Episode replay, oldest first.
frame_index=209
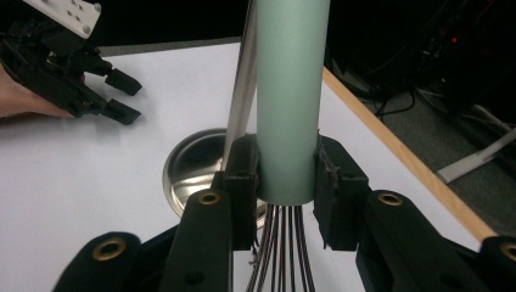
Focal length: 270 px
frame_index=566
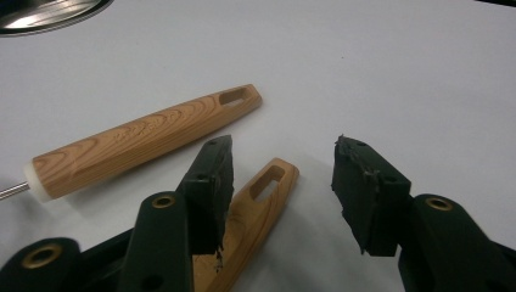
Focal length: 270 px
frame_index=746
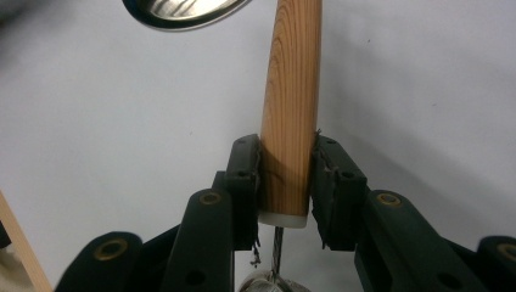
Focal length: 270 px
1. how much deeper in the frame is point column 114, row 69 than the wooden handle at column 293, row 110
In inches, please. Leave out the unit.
4.3
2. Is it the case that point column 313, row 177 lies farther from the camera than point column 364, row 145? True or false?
false
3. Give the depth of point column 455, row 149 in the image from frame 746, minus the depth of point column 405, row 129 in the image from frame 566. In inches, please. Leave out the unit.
-1.3
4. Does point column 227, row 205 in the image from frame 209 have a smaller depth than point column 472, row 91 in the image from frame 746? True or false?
true
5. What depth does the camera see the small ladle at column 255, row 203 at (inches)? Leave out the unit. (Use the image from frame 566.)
4.5
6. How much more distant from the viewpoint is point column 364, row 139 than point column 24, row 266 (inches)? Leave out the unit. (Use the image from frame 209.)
7.2
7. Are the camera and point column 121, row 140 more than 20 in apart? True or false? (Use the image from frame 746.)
false
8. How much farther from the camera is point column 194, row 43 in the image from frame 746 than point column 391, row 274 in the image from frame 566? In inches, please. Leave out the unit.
3.1
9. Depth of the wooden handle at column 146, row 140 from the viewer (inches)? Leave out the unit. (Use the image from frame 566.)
5.1
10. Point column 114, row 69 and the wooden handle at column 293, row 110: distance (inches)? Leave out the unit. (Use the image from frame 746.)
6.7
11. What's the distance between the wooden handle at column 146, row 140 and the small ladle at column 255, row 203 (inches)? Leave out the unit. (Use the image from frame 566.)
2.5
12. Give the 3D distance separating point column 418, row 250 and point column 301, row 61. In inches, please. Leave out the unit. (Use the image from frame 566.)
6.9
